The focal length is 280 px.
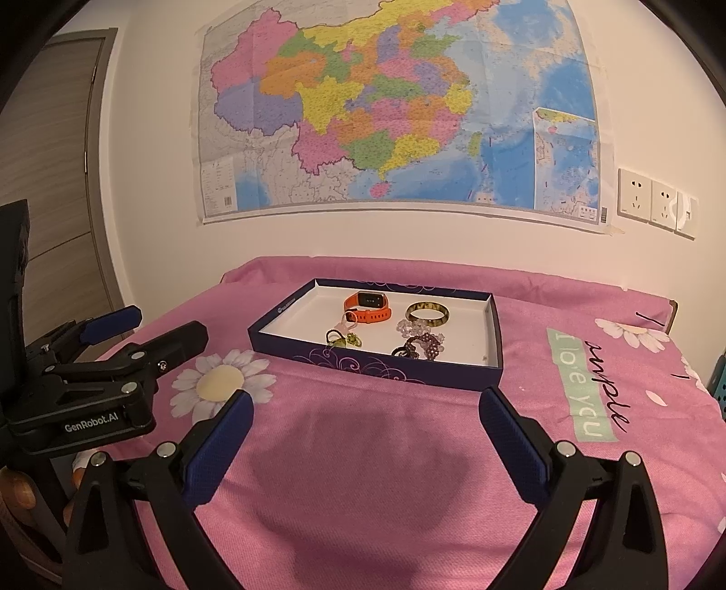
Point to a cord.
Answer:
[348, 339]

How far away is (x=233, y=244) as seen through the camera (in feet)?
2.12

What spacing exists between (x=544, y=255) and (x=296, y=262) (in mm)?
492

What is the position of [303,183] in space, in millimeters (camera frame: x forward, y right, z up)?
(512, -124, 266)

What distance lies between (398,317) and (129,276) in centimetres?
130.3

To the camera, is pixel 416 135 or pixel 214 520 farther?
pixel 416 135

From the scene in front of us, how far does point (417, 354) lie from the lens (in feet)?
1.03

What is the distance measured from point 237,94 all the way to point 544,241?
734 millimetres

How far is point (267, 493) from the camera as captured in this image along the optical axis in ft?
0.55

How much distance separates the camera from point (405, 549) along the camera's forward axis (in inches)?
5.02

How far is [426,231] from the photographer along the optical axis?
0.48 metres

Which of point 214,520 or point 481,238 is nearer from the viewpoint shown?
point 214,520

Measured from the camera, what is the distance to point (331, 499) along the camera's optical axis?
0.17 m

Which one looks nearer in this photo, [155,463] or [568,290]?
[155,463]

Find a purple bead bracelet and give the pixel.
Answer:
(425, 342)

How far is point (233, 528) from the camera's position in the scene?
136 millimetres

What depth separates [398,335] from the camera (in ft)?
1.18

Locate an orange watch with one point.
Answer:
(367, 309)

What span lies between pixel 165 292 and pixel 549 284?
118.0cm

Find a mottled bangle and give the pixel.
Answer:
[427, 313]

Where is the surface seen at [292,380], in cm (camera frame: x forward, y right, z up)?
(29.2, -7.8, -7.2)
